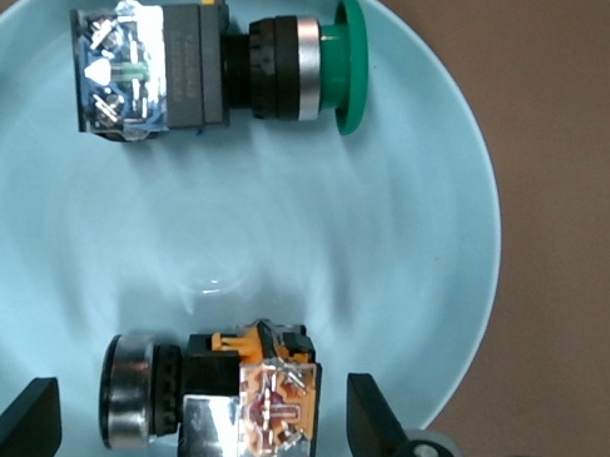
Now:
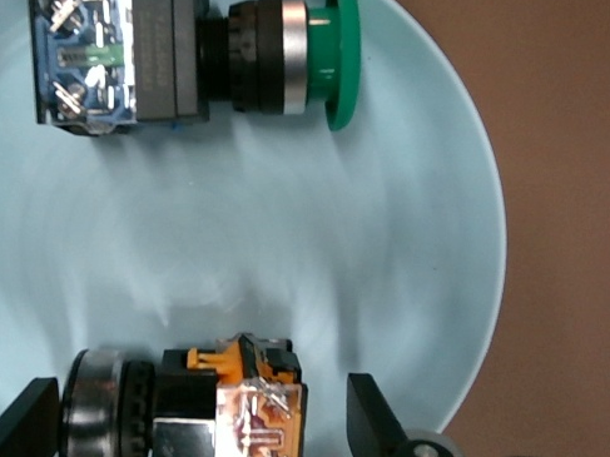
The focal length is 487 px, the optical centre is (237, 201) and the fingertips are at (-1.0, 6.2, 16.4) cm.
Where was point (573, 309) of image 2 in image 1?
[564, 296]
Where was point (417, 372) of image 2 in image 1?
[420, 354]
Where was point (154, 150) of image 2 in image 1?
[179, 154]
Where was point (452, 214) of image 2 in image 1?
[451, 210]
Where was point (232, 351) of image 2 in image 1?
[251, 335]
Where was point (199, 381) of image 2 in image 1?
[223, 361]
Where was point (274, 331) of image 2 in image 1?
[289, 317]
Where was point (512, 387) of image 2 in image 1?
[508, 368]
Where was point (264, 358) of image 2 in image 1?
[281, 341]
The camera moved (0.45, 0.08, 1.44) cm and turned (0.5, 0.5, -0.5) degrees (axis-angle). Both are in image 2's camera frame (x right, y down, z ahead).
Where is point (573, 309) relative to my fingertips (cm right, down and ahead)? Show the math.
In image 1: (564, 296)
Lens distortion: small
With the camera's turn undone = (564, 296) rotated by (-0.5, -0.5, 0.5) degrees = (558, 303)
Parallax in x = 558 - 573 = -15 px
Pixels from centre = 558 - 237 = 321 px
Depth = (focal length * move right - pixels from centre * move ahead) / parallax = (487 * 0.45 - 321 * 1.44) / (-15) = (219.15 - 462.24) / (-15) = -243.09 / (-15) = 16.2 cm
Right of the camera = (x - centre x) * depth / focal length = (573 - 237) * 16.2 / 487 = 11.2 cm
Down from the camera = (y - centre y) * depth / focal length = (309 - 201) * 16.2 / 487 = 3.6 cm
From the fingertips = (right, down, depth) - fingertips = (11.2, 3.6, 16.2) - (-1.0, 6.2, 16.4) = (12.2, -2.6, -0.2) cm
Would the fingertips close on that exact spot? no
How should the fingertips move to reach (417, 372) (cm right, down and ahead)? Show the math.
In image 1: (420, 354)
Lens distortion: small
With the camera's turn undone = (420, 354) rotated by (-0.5, -0.5, 0.5) degrees = (414, 360)
Parallax in y = 360 - 372 = -12 px
Pixels from centre = 360 - 201 = 159 px
Depth = (focal length * move down - pixels from centre * move ahead) / parallax = (487 * 0.08 - 159 * 1.44) / (-12) = (38.96 - 228.96) / (-12) = -190 / (-12) = 15.8 cm
Right of the camera = (x - centre x) * depth / focal length = (417 - 237) * 15.8 / 487 = 5.8 cm
Down from the camera = (y - centre y) * depth / focal length = (372 - 201) * 15.8 / 487 = 5.5 cm
From the fingertips = (right, down, depth) - fingertips = (5.8, 5.5, 15.8) - (-1.0, 6.2, 16.4) = (6.8, -0.7, -0.6) cm
Would the fingertips close on that exact spot? no
